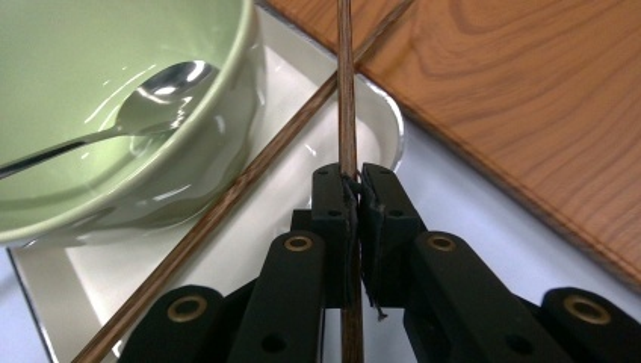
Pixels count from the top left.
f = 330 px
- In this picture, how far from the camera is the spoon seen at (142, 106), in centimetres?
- The camera is 13.5cm from the spoon seen at (142, 106).
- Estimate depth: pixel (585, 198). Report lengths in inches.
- Depth: 4.6in.
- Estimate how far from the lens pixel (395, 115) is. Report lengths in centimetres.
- Roughly 12.4cm from the viewpoint.
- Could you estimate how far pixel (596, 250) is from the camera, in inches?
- Close to 4.3in.
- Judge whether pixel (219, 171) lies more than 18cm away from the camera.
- no
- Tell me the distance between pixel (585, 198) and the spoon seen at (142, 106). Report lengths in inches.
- About 6.8in, straight-line.
